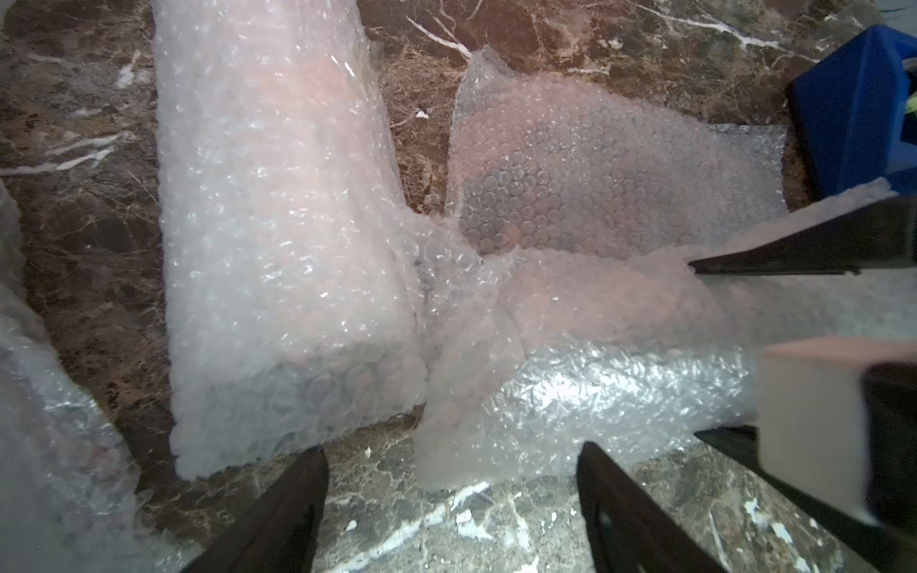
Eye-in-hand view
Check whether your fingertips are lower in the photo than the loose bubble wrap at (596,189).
Yes.
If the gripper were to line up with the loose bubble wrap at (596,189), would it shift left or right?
Right.
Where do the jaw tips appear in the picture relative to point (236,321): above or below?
Below.
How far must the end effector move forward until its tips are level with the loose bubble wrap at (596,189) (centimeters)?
17.5 cm.
